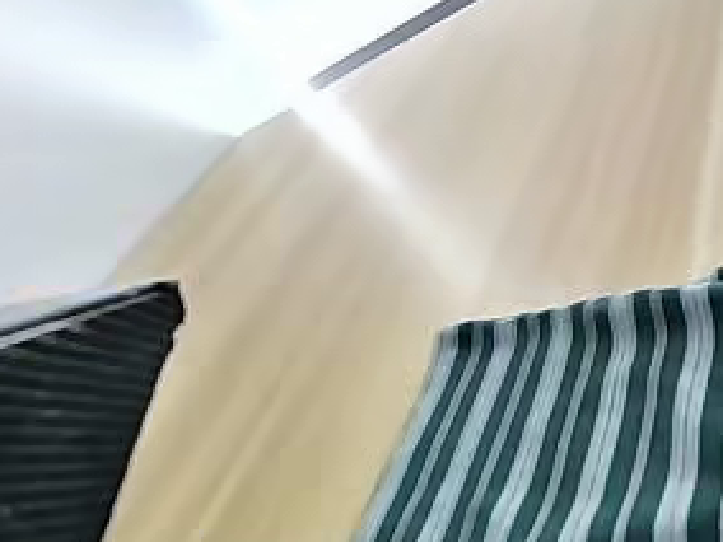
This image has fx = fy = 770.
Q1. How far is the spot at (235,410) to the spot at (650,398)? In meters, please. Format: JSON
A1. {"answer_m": 0.281}

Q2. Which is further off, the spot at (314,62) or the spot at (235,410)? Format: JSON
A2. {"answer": "spot at (314,62)"}

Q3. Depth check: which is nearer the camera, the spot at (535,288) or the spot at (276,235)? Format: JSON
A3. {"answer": "spot at (535,288)"}

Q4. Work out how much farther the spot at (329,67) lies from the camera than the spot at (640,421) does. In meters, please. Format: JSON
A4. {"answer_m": 0.737}

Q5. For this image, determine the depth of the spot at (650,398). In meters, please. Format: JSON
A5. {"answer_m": 0.261}

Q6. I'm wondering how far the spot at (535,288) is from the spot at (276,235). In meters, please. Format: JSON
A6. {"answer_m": 0.340}

